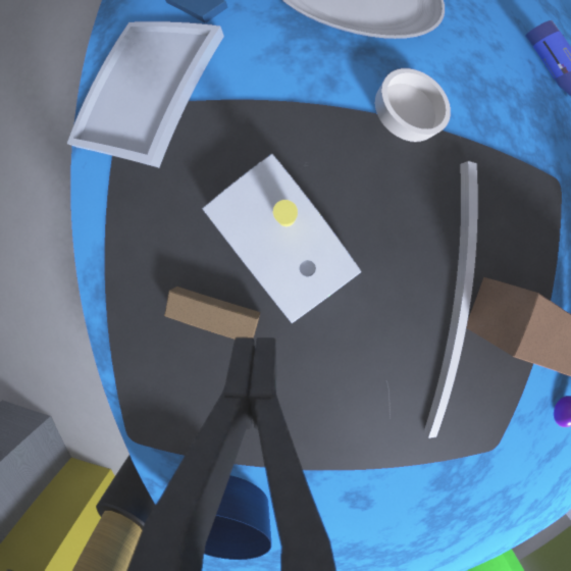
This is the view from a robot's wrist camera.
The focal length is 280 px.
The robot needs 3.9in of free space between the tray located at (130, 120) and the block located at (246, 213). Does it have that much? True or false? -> false
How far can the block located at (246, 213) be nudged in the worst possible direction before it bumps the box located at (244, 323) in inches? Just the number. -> 0.7
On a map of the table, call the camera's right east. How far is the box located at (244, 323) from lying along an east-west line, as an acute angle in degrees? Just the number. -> 17
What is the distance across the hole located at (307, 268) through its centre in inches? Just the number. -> 0.4
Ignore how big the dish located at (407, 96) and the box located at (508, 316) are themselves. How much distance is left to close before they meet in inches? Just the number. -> 4.7
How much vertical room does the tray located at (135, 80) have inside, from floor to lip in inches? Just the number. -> 0.3
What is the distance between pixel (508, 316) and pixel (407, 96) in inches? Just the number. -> 7.1
